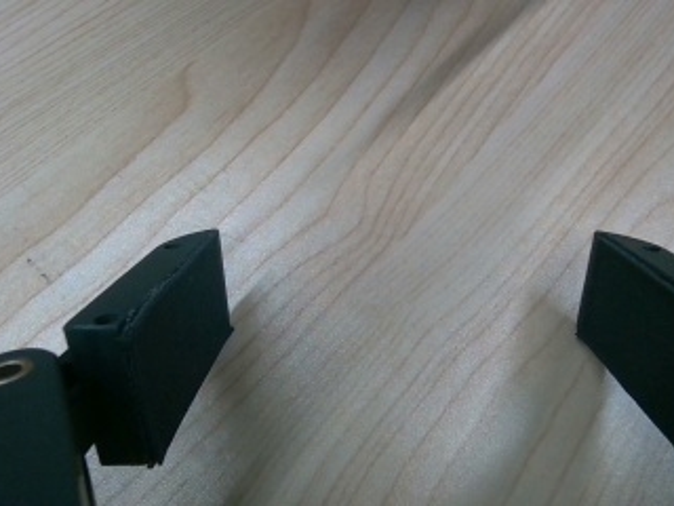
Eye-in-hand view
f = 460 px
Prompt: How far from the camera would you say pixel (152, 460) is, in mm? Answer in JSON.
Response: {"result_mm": 68}

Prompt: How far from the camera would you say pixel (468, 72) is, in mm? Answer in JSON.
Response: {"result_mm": 133}

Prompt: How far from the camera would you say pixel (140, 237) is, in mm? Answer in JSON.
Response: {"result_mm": 115}

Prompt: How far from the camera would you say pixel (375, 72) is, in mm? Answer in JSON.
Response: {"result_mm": 134}

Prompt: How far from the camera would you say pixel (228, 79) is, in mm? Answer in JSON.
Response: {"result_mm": 136}

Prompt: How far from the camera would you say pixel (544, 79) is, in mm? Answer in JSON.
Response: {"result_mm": 130}

